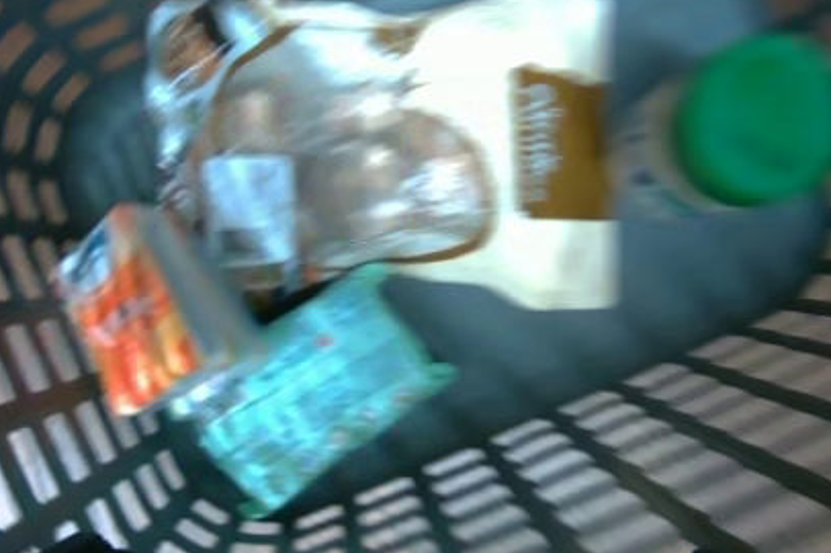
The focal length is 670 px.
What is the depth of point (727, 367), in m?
0.304
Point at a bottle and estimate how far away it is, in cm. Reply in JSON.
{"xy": [737, 121], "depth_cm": 26.7}
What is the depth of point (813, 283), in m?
0.340
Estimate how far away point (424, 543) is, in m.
0.255
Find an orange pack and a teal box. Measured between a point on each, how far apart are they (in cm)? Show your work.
Orange pack: at (136, 320), depth: about 26.2 cm
Teal box: at (320, 388), depth: about 31.8 cm
Offset across the image: about 7.3 cm
Depth offset = 31.8 - 26.2 = 5.6 cm
Distance = sqrt(offset across the image^2 + depth offset^2) = sqrt(7.3^2 + 5.6^2) = 9.2 cm
